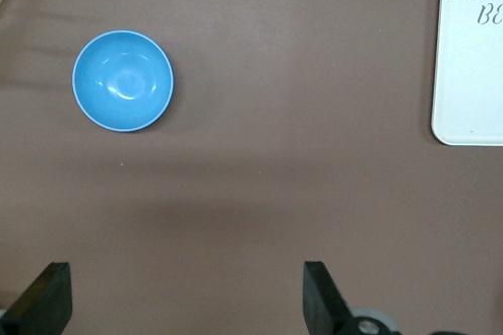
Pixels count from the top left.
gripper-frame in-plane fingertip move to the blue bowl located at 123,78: 11.9 centimetres to the left; 8.8 centimetres up
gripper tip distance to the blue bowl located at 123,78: 43.3 centimetres
